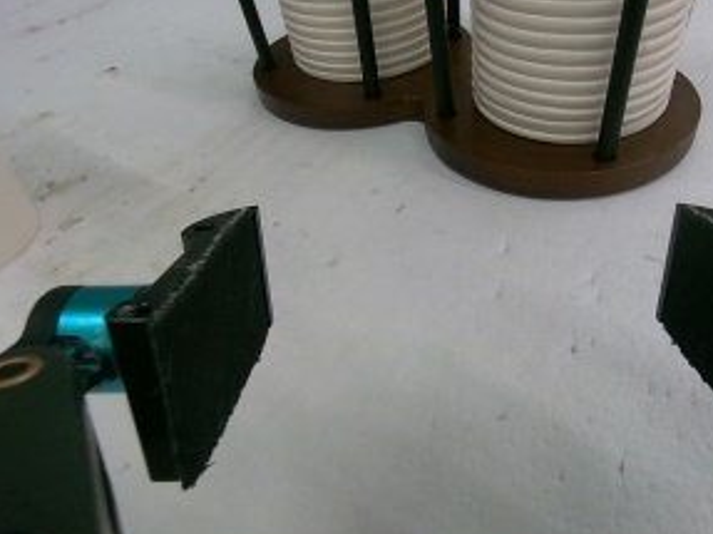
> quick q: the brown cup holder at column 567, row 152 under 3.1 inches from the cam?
no
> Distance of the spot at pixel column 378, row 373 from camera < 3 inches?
no
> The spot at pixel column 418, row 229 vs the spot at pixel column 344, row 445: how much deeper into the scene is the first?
Estimated 2 inches.
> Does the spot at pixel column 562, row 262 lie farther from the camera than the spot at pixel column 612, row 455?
yes
